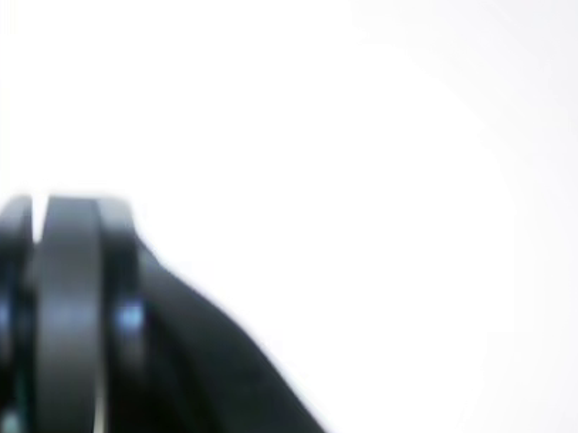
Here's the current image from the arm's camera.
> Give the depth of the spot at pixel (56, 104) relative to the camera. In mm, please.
197 millimeters
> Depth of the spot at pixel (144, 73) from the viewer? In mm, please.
208 millimeters
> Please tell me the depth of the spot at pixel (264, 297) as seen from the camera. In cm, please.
21.5 centimeters
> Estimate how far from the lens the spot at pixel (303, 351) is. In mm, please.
218 millimeters
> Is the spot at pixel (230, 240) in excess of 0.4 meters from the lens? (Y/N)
N
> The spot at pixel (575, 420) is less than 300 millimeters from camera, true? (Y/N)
Y
